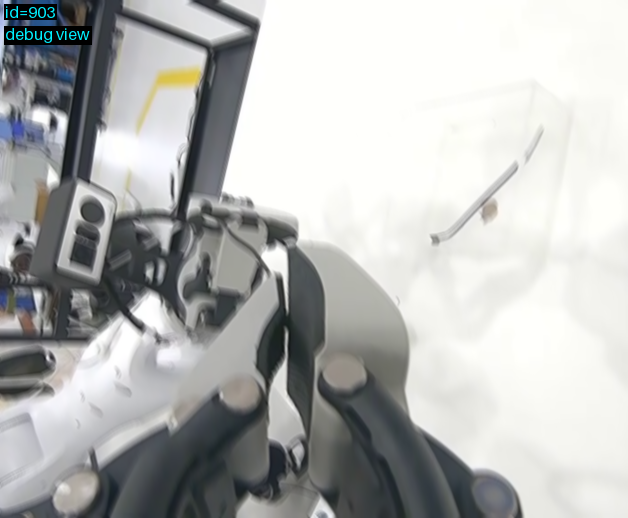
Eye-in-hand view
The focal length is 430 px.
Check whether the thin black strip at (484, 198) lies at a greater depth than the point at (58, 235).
yep
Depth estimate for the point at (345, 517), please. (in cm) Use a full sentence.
Relative to the camera, the point at (345, 517) sits at a depth of 8.8 cm.
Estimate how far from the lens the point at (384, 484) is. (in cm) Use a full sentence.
The range from the camera to the point at (384, 484) is 7.1 cm.
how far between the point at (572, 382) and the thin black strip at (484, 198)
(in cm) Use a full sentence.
The distance from the point at (572, 382) to the thin black strip at (484, 198) is 12.4 cm.
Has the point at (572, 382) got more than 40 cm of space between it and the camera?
nope
